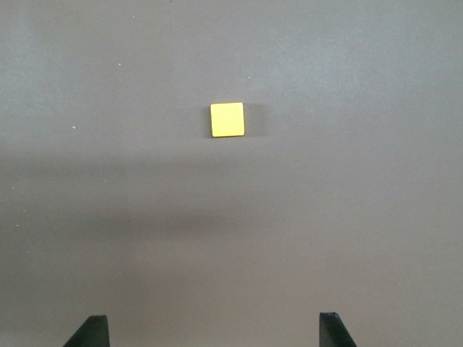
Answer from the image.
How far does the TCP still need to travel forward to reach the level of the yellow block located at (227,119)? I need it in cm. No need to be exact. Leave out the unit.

42

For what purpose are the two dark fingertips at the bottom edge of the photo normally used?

Gripping and holding objects

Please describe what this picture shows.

The picture shows a small yellow block resting on a plain grey-brown surface, with the tips of two dark gripper fingers visible at the bottom edge.

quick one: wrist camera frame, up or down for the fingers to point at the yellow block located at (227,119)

up

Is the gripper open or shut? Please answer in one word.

Open

